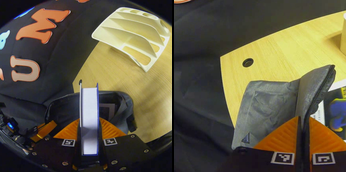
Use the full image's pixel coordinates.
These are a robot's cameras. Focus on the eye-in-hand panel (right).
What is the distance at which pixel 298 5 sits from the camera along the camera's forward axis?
20.05 inches

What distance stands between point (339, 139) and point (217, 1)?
1.988 ft

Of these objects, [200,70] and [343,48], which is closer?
[343,48]

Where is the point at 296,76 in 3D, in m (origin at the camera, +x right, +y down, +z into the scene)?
(0.140, -0.043, 0.473)

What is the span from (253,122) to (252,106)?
0.062 meters

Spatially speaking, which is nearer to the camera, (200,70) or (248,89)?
(248,89)

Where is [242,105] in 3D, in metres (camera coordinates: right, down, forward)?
(-0.064, 0.076, 0.436)

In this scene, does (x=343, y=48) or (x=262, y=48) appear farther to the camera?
(x=262, y=48)

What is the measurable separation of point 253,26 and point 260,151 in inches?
24.68

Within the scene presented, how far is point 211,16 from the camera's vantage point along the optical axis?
18.36 inches

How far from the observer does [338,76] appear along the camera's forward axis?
16.03 inches

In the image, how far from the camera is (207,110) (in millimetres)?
785

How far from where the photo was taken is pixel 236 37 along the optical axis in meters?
0.610

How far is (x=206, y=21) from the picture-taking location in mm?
480

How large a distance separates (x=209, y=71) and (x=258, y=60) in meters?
0.328

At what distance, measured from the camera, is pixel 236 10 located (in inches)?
18.44

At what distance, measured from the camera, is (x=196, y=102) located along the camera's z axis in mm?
762
